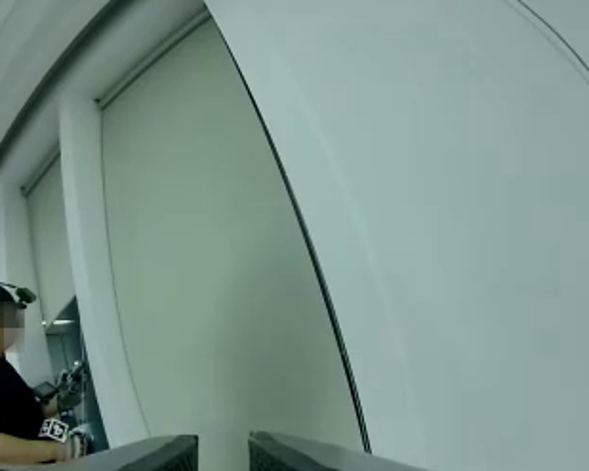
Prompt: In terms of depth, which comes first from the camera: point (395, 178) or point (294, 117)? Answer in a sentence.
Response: Of point (395, 178) and point (294, 117), the one in front from the camera's view is point (395, 178).

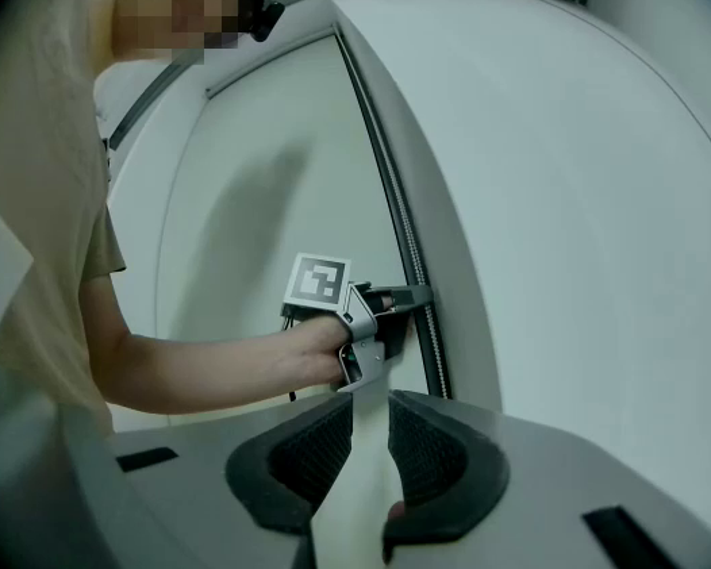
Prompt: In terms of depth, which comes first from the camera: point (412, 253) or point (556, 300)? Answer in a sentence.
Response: Of point (412, 253) and point (556, 300), the one in front from the camera's view is point (556, 300).

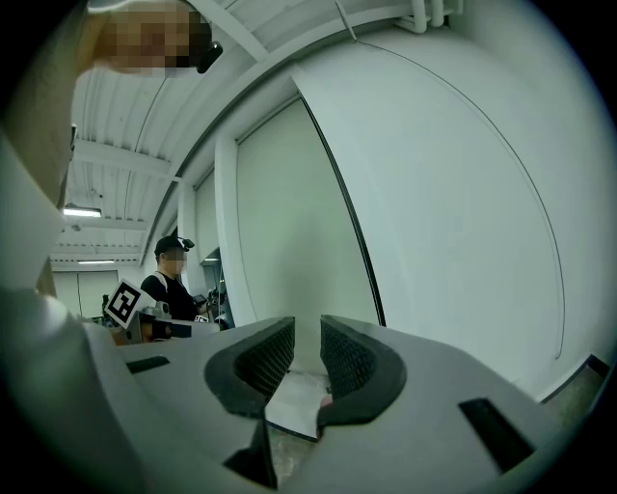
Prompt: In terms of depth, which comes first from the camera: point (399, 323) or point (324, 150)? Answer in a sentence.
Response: Of point (399, 323) and point (324, 150), the one in front from the camera's view is point (399, 323).

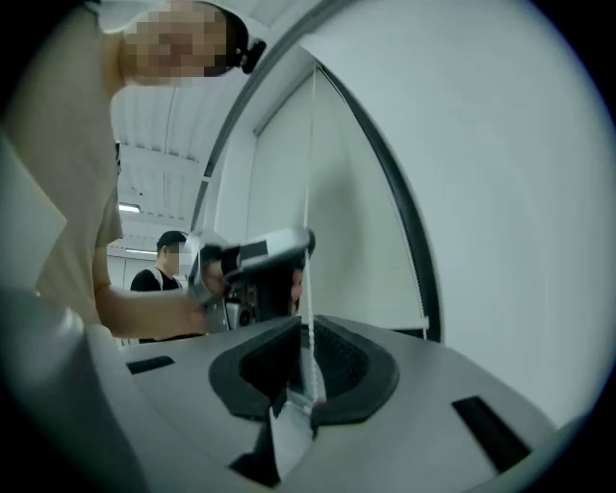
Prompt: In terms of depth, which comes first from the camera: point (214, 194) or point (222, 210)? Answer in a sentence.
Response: Of point (214, 194) and point (222, 210), the one in front from the camera's view is point (222, 210).

